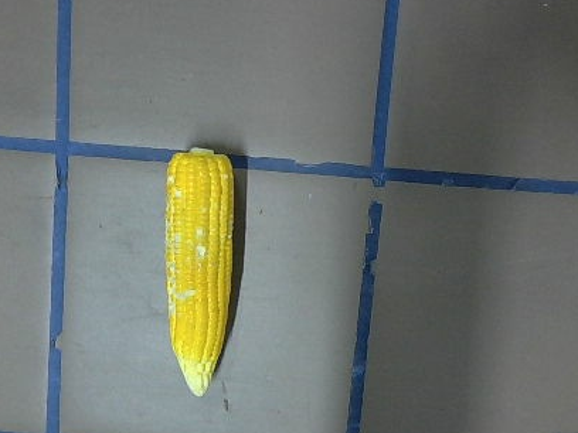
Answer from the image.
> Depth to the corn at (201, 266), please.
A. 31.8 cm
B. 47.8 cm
B.
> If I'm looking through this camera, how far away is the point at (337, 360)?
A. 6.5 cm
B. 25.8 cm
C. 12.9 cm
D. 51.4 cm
D.
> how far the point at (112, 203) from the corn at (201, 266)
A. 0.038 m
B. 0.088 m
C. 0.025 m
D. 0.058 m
B.
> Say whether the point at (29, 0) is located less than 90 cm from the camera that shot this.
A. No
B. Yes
B.
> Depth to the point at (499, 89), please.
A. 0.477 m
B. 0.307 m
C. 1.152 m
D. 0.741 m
A.
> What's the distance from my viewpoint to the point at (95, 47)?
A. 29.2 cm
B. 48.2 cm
B.
